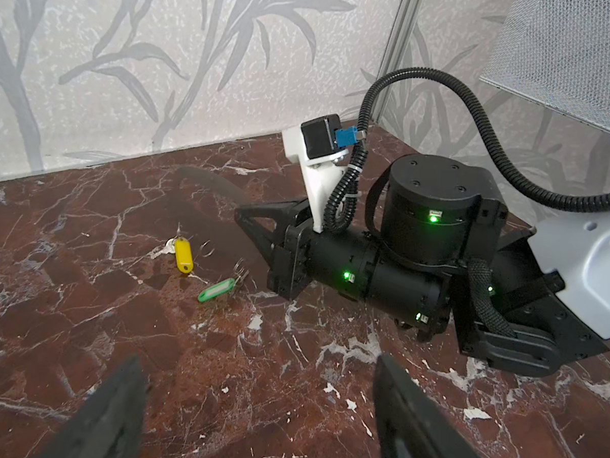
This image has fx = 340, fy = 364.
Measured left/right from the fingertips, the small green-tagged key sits four centimetres left.
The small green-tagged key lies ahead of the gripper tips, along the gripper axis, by twenty-six centimetres.
